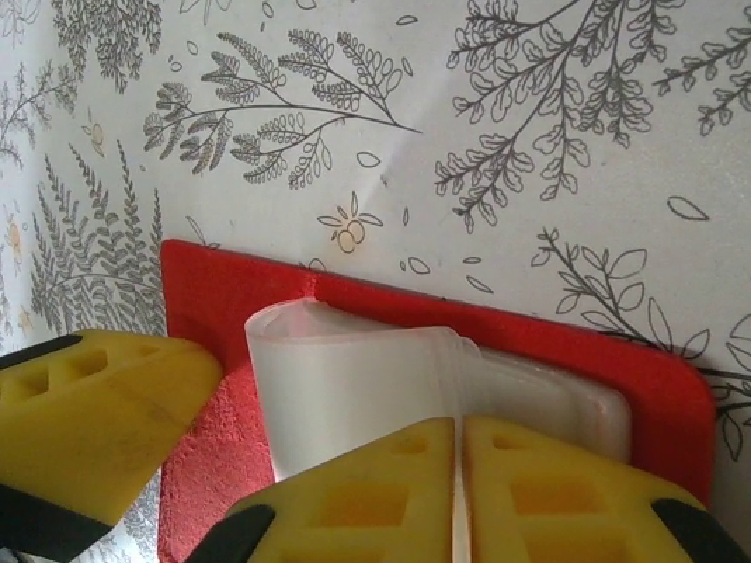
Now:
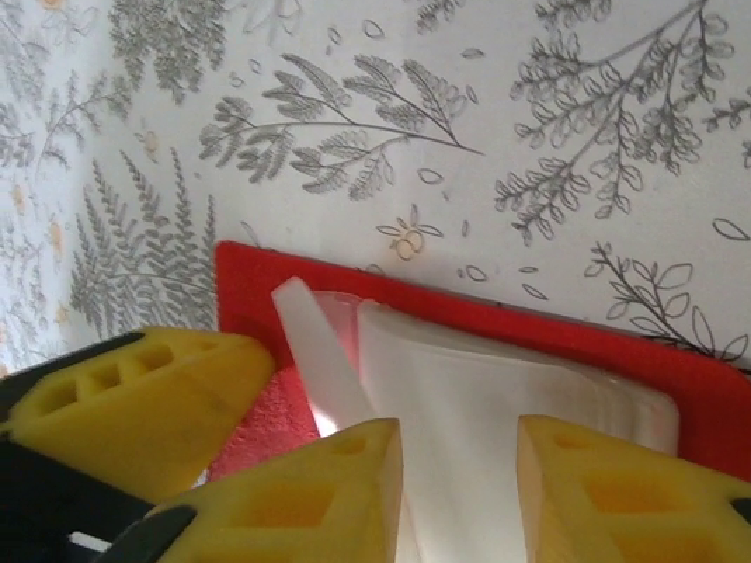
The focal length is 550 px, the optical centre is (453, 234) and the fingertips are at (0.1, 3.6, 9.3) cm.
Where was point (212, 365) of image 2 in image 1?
[152, 371]
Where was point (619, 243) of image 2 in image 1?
[567, 228]
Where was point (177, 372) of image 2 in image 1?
[113, 379]
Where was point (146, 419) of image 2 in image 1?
[80, 429]
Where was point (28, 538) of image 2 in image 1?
out of view
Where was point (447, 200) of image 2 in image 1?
[386, 185]
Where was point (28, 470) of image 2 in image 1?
out of view
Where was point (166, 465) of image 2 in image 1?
[104, 477]
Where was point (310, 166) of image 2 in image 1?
[251, 154]
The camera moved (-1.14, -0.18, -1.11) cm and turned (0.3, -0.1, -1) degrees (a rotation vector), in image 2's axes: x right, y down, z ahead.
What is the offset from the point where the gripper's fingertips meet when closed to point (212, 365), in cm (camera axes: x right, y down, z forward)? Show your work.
Same point in image 1: (152, 371)
Lens distortion: small
Without the rotation = (152, 371) rotated by (-0.3, 0.1, 1) degrees = (150, 369)
Parallax in x = 150 − 212 = -62 px
Pixels from centre = 150 − 453 = -303 px
Depth = (focal length × move right − pixels from centre × move ahead) ÷ parallax = (550 × (-1.14) − (-303) × (-1.11)) ÷ (-62) = (-627 − 336.33) ÷ (-62) = -963.33 ÷ (-62) = 15.5 cm
Right of the camera = (x − centre x) × depth ÷ focal length = (212 − 453) × 15.5 ÷ 550 = -6.8 cm
Down from the camera = (y − centre y) × depth ÷ focal length = (365 − 234) × 15.5 ÷ 550 = 3.7 cm
From the fingertips = (right, down, depth) − fingertips = (-6.8, 3.7, 15.5) − (0.1, 3.6, 9.3) = (-6.9, 0.1, 6.2) cm
Would the fingertips close on that exact spot? no
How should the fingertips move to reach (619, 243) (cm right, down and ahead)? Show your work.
Same point in image 1: (567, 228)
Lens distortion: small
Without the rotation = (567, 228) rotated by (-0.3, 0.1, 1) degrees = (568, 233)
Parallax in x = 568 − 619 = -51 px
Pixels from centre = 568 − 453 = 115 px
Depth = (focal length × move right − pixels from centre × move ahead) ÷ parallax = (550 × (-1.14) − 115 × (-1.11)) ÷ (-51) = (-627 − (-127.65)) ÷ (-51) = -499.35 ÷ (-51) = 9.8 cm
Right of the camera = (x − centre x) × depth ÷ focal length = (619 − 453) × 9.8 ÷ 550 = 3.0 cm
Down from the camera = (y − centre y) × depth ÷ focal length = (243 − 234) × 9.8 ÷ 550 = 0.2 cm
From the fingertips = (right, down, depth) − fingertips = (3.0, 0.2, 9.8) − (0.1, 3.6, 9.3) = (2.9, -3.4, 0.5) cm
Would the fingertips close on that exact spot? no
